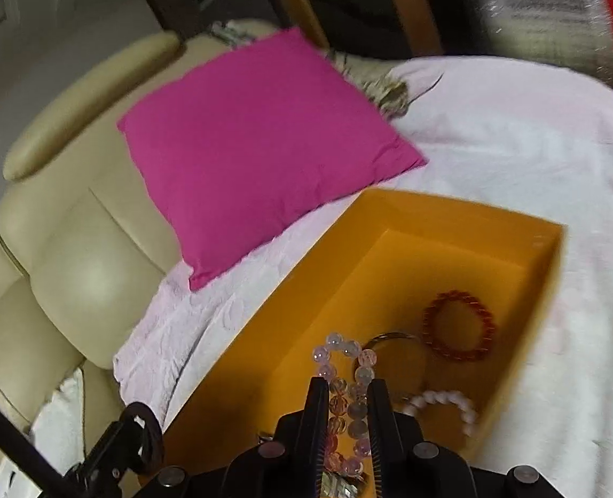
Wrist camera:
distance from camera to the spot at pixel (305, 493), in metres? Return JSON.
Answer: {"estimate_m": 0.058}
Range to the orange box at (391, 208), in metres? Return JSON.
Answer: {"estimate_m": 0.328}
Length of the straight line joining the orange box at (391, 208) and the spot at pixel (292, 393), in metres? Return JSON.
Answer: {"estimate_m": 0.204}
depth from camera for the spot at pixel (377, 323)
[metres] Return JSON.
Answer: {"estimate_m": 0.279}
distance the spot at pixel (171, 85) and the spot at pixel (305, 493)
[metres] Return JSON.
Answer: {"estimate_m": 0.595}
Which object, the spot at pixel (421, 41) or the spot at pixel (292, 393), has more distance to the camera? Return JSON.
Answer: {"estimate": "spot at pixel (421, 41)"}
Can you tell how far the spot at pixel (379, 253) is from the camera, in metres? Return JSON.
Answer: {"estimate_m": 0.341}
